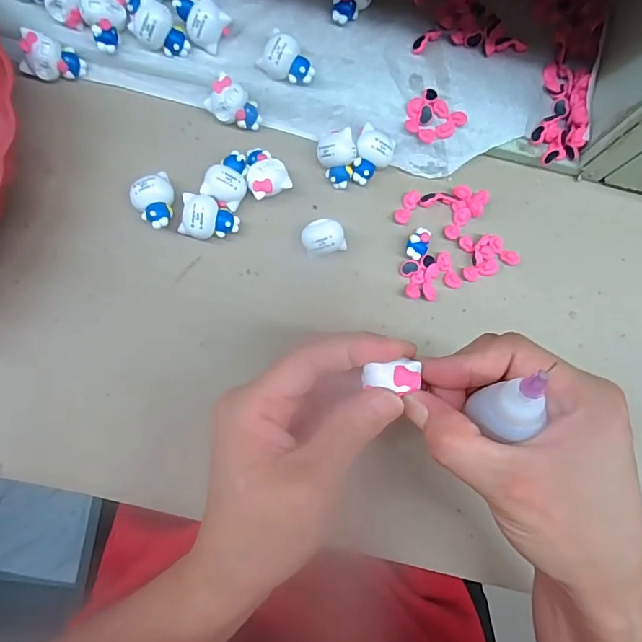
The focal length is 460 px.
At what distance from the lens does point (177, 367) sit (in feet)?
0.921

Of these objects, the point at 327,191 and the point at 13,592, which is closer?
the point at 327,191

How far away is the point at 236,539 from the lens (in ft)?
0.595

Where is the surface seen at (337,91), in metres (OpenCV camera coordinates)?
(0.011, -0.150, 0.300)

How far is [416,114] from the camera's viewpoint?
29.9cm

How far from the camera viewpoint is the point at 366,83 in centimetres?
30.1

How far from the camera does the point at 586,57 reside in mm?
307

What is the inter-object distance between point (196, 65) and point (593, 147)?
0.262m

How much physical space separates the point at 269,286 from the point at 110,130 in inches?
5.86

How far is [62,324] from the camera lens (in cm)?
27.8

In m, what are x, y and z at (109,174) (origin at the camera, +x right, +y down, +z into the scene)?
(-0.137, -0.095, 0.298)

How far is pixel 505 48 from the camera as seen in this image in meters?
0.306

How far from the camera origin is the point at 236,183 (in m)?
0.283

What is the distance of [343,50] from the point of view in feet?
0.987

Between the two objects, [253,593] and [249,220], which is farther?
[249,220]

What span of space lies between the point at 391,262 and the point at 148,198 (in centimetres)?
15.6

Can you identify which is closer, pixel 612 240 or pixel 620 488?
pixel 620 488

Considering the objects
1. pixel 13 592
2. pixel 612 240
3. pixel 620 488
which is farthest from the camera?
pixel 13 592

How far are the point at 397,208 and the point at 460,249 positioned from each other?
5.0 centimetres

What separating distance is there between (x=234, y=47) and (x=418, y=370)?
0.801 feet

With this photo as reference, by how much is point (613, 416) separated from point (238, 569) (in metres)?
0.156

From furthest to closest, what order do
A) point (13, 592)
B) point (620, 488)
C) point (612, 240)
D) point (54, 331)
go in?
point (13, 592)
point (612, 240)
point (54, 331)
point (620, 488)

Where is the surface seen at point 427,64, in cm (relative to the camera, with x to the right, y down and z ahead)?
(7.0, -17.0, 30.4)
